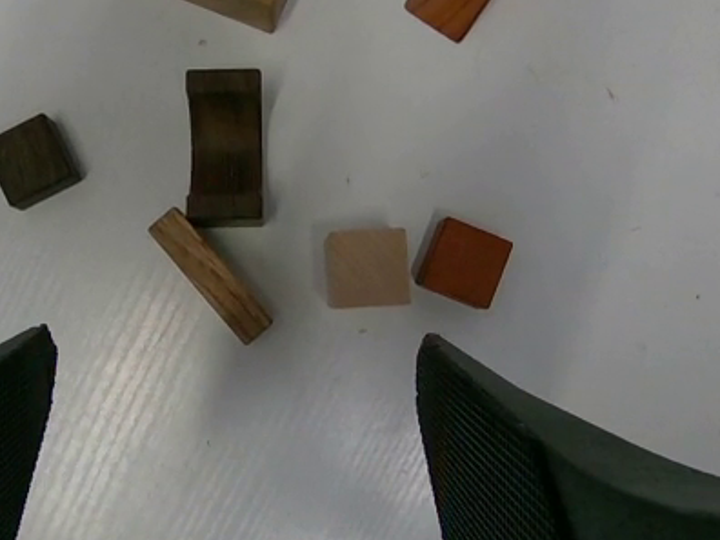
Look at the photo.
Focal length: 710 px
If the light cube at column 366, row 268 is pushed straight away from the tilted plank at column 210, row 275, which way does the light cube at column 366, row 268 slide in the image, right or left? right
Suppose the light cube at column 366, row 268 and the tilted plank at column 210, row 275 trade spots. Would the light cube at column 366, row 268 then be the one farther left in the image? yes
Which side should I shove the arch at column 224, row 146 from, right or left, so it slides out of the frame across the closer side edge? right
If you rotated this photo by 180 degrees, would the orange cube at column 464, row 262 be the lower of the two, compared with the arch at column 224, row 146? no
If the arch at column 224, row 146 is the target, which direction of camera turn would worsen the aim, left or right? right
